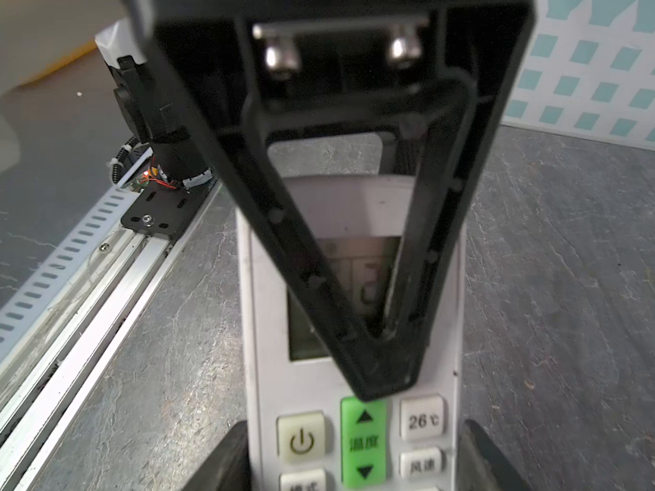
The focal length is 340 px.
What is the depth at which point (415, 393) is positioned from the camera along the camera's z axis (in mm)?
85

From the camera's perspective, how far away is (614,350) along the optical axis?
30.9 centimetres

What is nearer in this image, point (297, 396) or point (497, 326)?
point (297, 396)

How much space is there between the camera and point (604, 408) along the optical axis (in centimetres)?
28.0

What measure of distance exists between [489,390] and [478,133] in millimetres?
297

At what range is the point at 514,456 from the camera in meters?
0.264

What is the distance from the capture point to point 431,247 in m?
0.071

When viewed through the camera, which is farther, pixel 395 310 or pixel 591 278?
pixel 591 278

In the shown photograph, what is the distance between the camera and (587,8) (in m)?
0.456

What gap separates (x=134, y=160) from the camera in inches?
19.01

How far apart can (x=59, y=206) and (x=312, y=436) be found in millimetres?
475

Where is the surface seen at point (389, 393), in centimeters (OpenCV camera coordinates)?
(1.5, 3.3, 8.0)

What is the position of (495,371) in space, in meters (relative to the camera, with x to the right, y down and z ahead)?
(0.157, 0.109, 0.303)

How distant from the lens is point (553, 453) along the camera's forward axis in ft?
0.863

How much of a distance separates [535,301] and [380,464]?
1.084ft

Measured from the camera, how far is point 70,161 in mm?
482

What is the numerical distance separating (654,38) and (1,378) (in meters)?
0.849

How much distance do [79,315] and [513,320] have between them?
0.426m

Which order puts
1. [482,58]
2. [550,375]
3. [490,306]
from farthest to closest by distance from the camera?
[490,306] > [550,375] > [482,58]

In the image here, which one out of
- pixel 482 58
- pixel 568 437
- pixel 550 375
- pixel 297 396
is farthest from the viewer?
pixel 550 375

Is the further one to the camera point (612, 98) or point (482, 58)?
point (612, 98)

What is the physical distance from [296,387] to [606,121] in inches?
27.94

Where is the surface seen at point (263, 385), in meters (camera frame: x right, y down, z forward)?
(-0.014, 0.030, 0.081)
